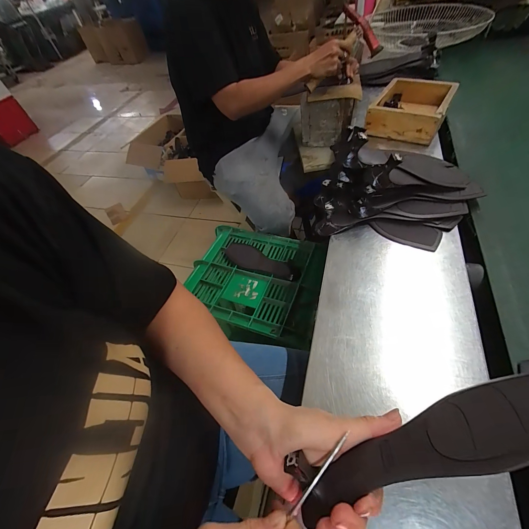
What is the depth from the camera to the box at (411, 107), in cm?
61.6
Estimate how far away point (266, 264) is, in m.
0.716
